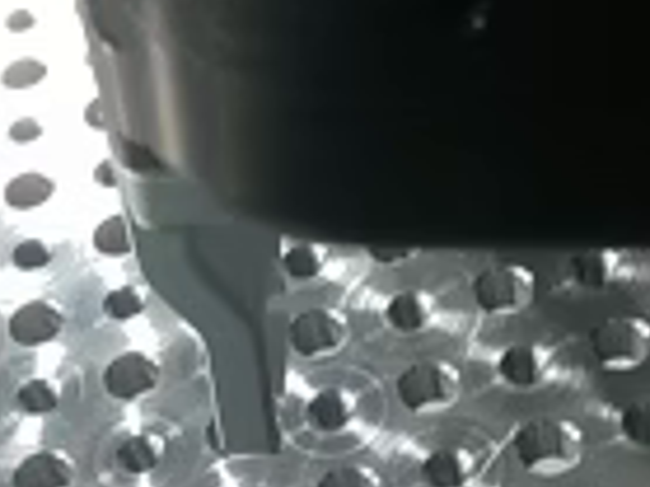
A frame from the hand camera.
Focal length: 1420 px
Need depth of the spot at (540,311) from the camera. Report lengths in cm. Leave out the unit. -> 20.6
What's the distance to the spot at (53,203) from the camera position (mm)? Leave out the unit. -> 238
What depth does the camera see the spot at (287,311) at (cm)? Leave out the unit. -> 21.4
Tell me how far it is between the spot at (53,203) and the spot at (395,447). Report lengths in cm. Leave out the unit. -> 7.6
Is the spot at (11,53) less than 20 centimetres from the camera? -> nope
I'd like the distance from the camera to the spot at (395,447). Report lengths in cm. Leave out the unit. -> 19.6
